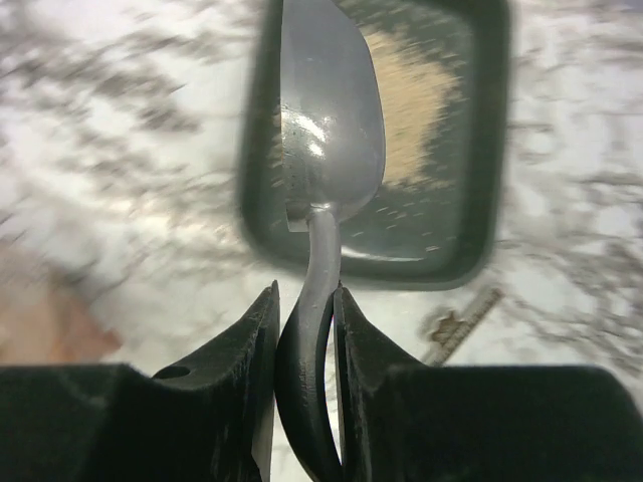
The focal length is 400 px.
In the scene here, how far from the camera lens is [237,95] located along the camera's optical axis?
43.9 centimetres

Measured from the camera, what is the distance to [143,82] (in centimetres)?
43.3

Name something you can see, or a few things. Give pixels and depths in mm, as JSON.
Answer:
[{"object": "scoop", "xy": [328, 131], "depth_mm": 141}, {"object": "litter box", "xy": [256, 151], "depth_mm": 397}]

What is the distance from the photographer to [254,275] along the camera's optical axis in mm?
420

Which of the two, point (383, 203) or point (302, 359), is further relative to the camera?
point (383, 203)

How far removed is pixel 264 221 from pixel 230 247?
0.05 metres

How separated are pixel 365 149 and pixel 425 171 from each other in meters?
0.31

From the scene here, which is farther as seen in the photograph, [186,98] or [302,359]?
[186,98]

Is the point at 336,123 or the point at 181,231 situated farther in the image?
the point at 181,231

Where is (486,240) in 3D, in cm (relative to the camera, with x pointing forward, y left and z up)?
(38.0, -15.7, 0.3)

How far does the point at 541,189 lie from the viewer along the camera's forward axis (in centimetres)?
45.5

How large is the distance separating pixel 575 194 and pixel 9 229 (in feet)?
2.05

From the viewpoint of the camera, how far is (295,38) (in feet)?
0.48

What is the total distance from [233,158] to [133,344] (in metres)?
0.22

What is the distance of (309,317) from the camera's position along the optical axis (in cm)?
12.6

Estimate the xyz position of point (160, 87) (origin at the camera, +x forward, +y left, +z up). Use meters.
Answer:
(0.434, 0.182, 0.172)

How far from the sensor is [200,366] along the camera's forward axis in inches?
3.05

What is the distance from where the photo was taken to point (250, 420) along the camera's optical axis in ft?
0.29
